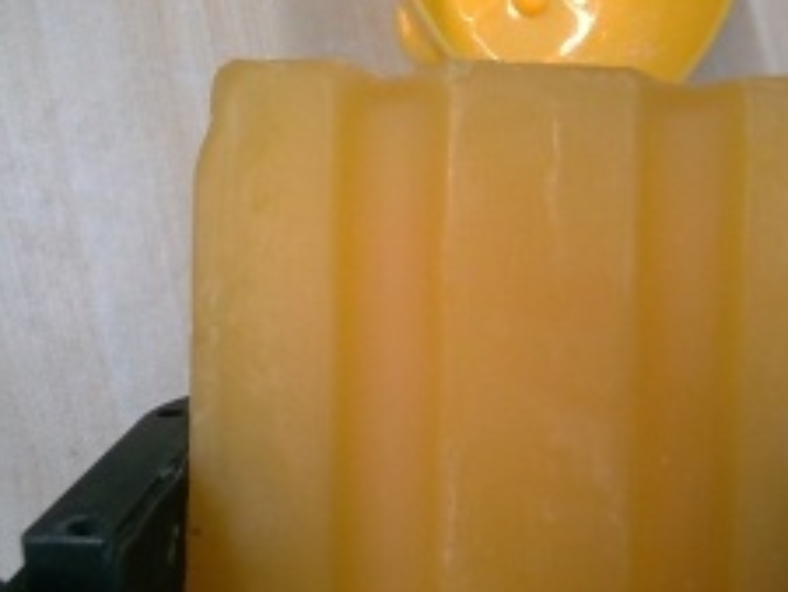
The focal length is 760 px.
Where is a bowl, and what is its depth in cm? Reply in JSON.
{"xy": [565, 12], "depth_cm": 18.6}
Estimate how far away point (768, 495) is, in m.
0.07
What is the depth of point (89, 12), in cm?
19.1
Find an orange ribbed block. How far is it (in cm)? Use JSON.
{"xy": [534, 432], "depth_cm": 7.1}
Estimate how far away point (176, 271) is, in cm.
18.8
